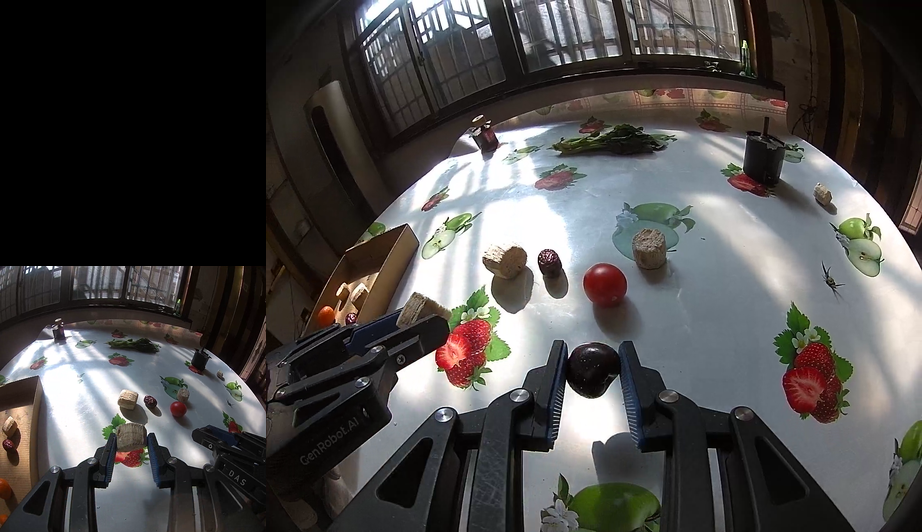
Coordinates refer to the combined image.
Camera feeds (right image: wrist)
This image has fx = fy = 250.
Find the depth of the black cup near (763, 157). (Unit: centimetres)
About 23.5 centimetres.
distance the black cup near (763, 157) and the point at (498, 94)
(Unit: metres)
About 1.346 metres.
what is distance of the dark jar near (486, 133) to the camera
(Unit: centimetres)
About 52.8 centimetres.
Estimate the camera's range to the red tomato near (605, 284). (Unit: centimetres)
About 16.8 centimetres.
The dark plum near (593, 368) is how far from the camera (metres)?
About 0.105 metres.
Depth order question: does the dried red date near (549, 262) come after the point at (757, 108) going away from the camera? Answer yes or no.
No.
